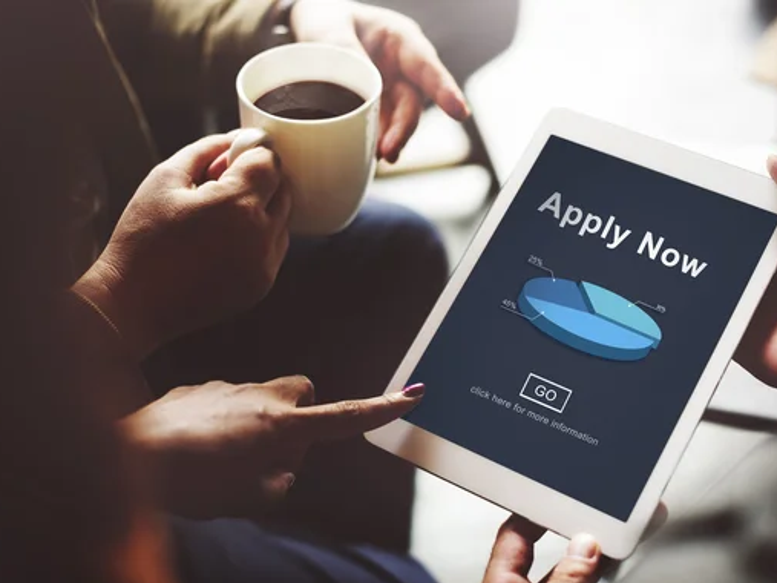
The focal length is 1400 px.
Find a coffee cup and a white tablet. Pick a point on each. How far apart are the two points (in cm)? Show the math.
Coffee cup: at (313, 128), depth ≈ 78.2 cm
White tablet: at (587, 329), depth ≈ 77.6 cm
Difference in the image plane ≈ 19.0 cm
Depth difference = 78.2 − 77.6 = 0.6 cm
Total distance = √(difference in the image plane² + depth difference²) = √(19.0² + 0.6²) = 19.0 cm
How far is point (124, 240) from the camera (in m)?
0.793
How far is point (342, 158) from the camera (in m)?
0.803
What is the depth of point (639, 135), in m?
0.851
